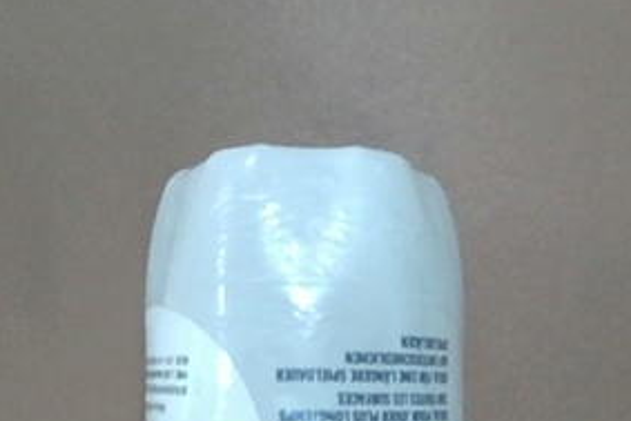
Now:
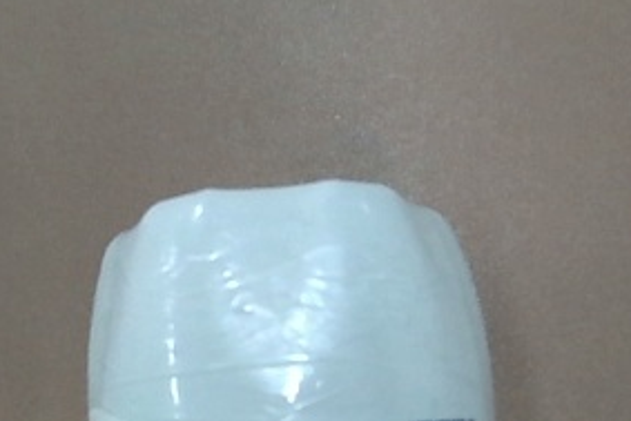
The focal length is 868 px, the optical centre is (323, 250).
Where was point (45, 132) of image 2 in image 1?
[105, 75]
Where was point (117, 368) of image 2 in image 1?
[178, 276]
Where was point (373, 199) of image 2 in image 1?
[388, 164]
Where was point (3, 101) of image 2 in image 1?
[70, 44]
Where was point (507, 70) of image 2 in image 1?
[501, 62]
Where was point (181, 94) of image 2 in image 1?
[224, 54]
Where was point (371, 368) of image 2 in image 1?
[375, 293]
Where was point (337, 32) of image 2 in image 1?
[361, 15]
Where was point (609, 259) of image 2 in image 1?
[567, 229]
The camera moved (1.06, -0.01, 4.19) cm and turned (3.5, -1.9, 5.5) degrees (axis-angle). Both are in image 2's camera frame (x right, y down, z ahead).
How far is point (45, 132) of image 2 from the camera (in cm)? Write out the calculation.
Same point in image 1: (105, 75)
Lens distortion: small
With the camera's turn undone = (105, 75) rotated by (-3.5, 1.9, -5.5) degrees = (124, 151)
Parallax in x = 124 - 45 = 79 px
Pixels from centre = 124 - 323 = -199 px
Depth = (focal length * move right - pixels from centre * move ahead) / parallax = (868 * 1.06 - (-199) * 4.19) / 79 = (920.08 - (-833.81)) / 79 = 1753.89 / 79 = 22.2 cm
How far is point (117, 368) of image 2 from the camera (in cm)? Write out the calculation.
Same point in image 1: (178, 276)
Lens distortion: small
With the camera's turn undone = (178, 276) rotated by (-3.5, 1.9, -5.5) degrees = (213, 341)
Parallax in x = 213 - 117 = 96 px
Pixels from centre = 213 - 323 = -110 px
Depth = (focal length * move right - pixels from centre * move ahead) / parallax = (868 * 1.06 - (-110) * 4.19) / 96 = (920.08 - (-460.9)) / 96 = 1380.98 / 96 = 14.4 cm
